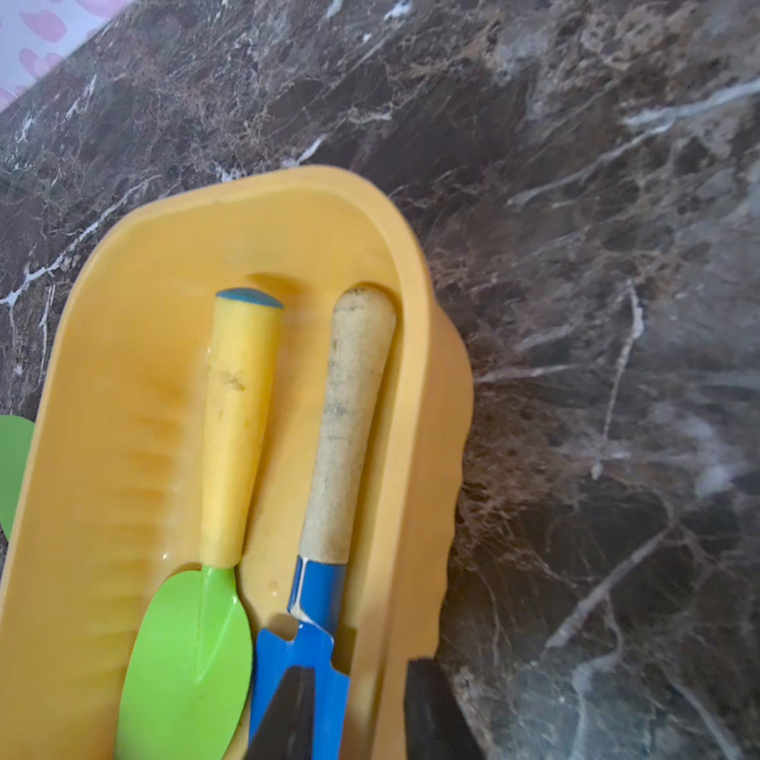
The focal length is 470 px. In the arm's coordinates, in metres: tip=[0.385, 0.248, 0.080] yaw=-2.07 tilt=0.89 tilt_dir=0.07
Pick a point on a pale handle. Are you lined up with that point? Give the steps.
Pale handle: pixel (362, 314)
Where the gripper would land if it went straight down: (352, 693)
Error right in the picture ~ -0.019 m (measured in the arm's xy plane; from this camera angle, the point appears right of the landing spot)
Error up in the picture ~ 0.098 m
Picture right, in the arm's axes = (cos(yaw), sin(yaw)) = (cos(-2.07), sin(-2.07)) = (-0.479, -0.878)
Picture up, in the arm's axes = (-sin(yaw), cos(yaw)) = (0.878, -0.479)
Move = error right * picture right + error up * picture up = -0.019 * (-0.479, -0.878) + 0.098 * (0.878, -0.479) = (0.095, -0.030) m
Target = tip + move = (0.385, 0.248) + (0.095, -0.030) = (0.480, 0.218) m
Distance to move = sqrt(0.095**2 + (-0.030)**2) = 0.100 m
Lined up (within 0.02 m)? 0.100 >= 0.02, so no
